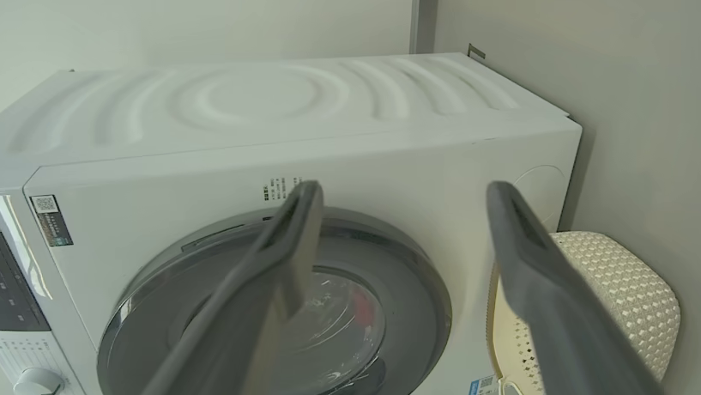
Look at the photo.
How far away from the viewer does point (x=356, y=99) sit?
Approximately 66.2 cm.
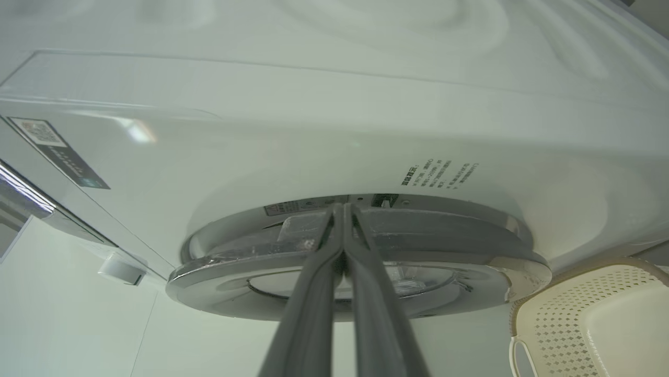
How far away from the viewer does point (x=585, y=255) sit?
Approximately 30.7 cm.
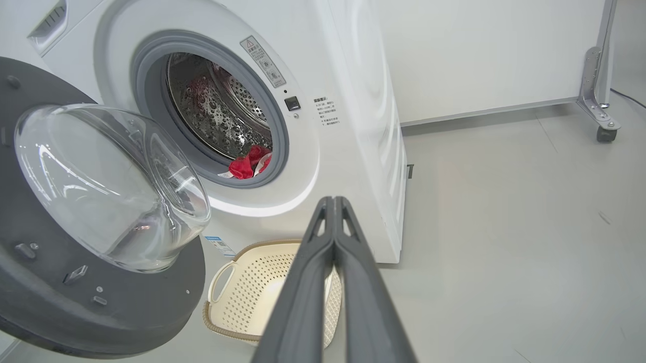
How far away from the viewer does point (x=408, y=286) sit?
Approximately 56.1 cm.
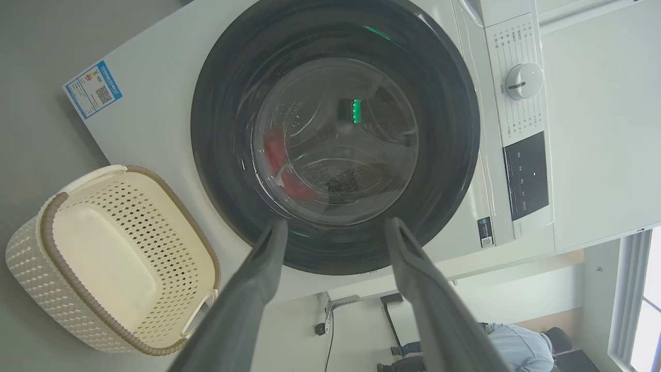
How far away from the viewer does point (x=439, y=184) sit?
Approximately 41.3 cm.
